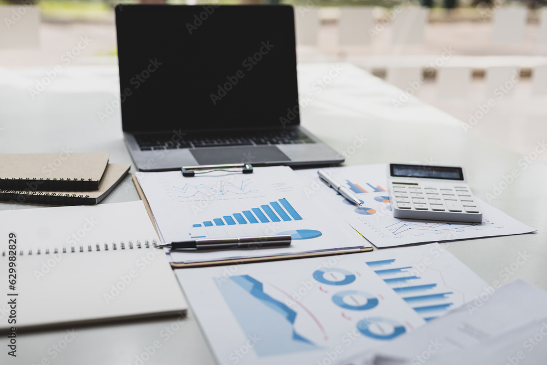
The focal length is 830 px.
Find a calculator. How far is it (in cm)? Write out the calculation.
Location: (431, 193)
Opposite edges: (388, 181), (478, 206)
Apparent size = √((478 - 388)² + (206 - 181)²) = 93 px
Physical size ≈ 11.2 cm
Distance = focal length × physical size / apparent size = 830 × 11.2 / 93 = 100.0 cm
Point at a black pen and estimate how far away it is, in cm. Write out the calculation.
Location: (230, 243)
Opposite edges: (156, 246), (290, 239)
Apparent size = √((290 - 156)² + (246 - 239)²) = 134 px
Physical size ≈ 13.9 cm
Distance = focal length × physical size / apparent size = 830 × 13.9 / 134 = 86.1 cm
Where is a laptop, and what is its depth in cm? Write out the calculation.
Location: (212, 88)
Opposite edges: (118, 48), (342, 157)
Apparent size = √((342 - 118)² + (157 - 48)²) = 249 px
Physical size ≈ 36.1 cm
Distance = focal length × physical size / apparent size = 830 × 36.1 / 249 = 120.3 cm
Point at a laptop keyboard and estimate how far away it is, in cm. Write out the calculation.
Location: (219, 139)
Opposite edges: (137, 141), (309, 138)
Apparent size = √((309 - 137)² + (141 - 138)²) = 172 px
Physical size ≈ 24.8 cm
Distance = focal length × physical size / apparent size = 830 × 24.8 / 172 = 119.7 cm
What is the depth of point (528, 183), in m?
1.086
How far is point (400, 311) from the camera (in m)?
0.772
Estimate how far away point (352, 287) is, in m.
0.803
